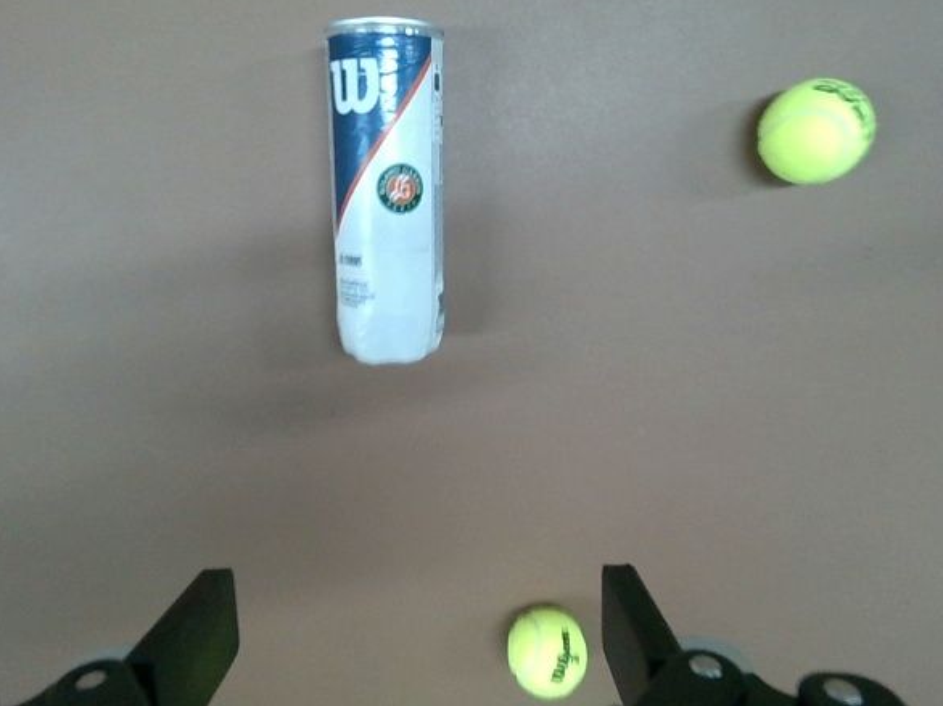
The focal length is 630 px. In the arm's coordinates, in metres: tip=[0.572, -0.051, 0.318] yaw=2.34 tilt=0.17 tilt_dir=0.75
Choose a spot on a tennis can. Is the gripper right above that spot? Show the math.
Tennis can: at (385, 187)
Going straight down, the gripper lands at: (441, 325)
Offset right in the picture ≈ -0.031 m
Offset up in the picture ≈ 0.093 m
Picture right, in the arm's axes = (cos(yaw), sin(yaw)) = (cos(2.34), sin(2.34)) = (-0.696, 0.718)
Picture up, in the arm's axes = (-sin(yaw), cos(yaw)) = (-0.718, -0.696)
Move = offset right · picture right + offset up · picture up = -0.031 · (-0.696, 0.718) + 0.093 · (-0.718, -0.696) = (-0.045, -0.087) m
New position = tip + move = (0.572, -0.051) + (-0.045, -0.087) = (0.527, -0.138) m
Distance to move = √((-0.045)² + (-0.087)²) = 0.098 m
Lined up (within 0.02 m)? 0.098 ≥ 0.02, so no
